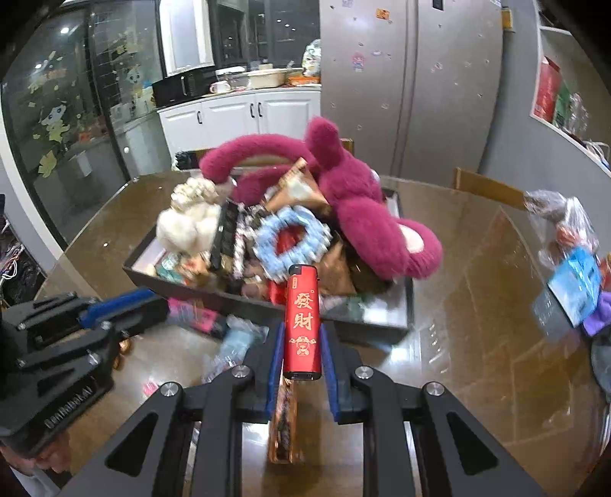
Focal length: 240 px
Q: the spot at <199, 114> vs the black rectangular tray at <267, 306>, which is further away
A: the spot at <199, 114>
Q: For this image, determine the depth of the slim red lighter at <303, 325>.
A: 0.123 m
Q: Estimate how far from the lens the spot at <177, 81> is.
A: 1.161 m
